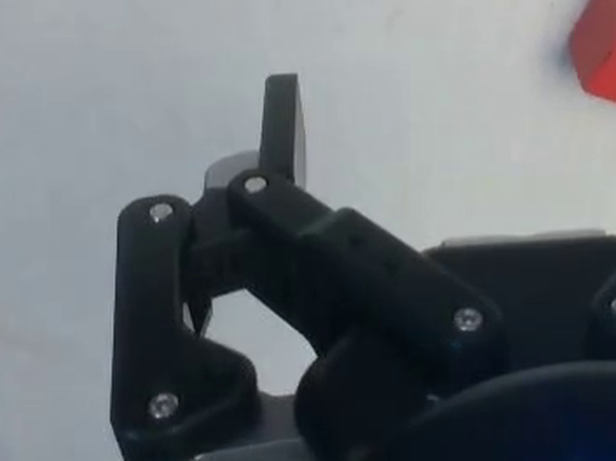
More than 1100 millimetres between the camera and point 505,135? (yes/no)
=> no
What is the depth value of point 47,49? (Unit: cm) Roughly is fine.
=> 57 centimetres
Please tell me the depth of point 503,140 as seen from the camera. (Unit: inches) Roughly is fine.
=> 24 inches
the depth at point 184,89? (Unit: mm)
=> 583 millimetres
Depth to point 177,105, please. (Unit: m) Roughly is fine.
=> 0.59 metres
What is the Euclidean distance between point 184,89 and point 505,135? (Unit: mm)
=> 181 millimetres
